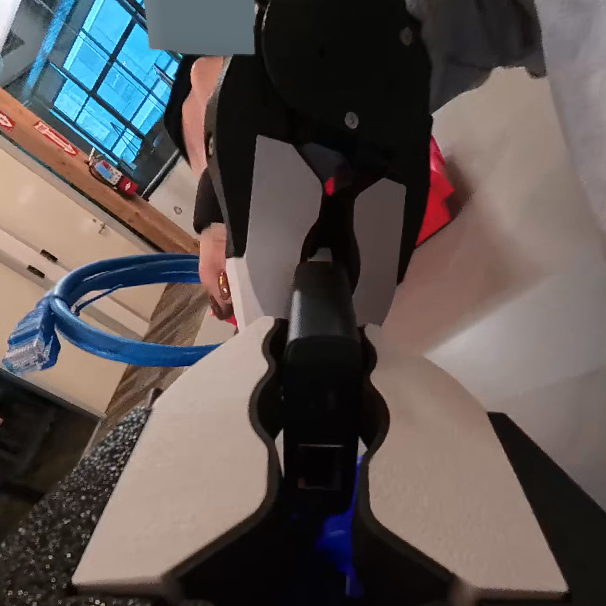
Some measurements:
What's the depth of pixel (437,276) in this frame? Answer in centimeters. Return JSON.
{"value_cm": 45.0}
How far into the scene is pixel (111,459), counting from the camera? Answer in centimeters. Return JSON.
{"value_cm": 7.9}
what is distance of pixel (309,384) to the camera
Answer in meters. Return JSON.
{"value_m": 0.103}
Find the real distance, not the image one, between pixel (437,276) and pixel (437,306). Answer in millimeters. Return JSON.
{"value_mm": 42}
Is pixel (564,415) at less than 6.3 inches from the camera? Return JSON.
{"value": false}
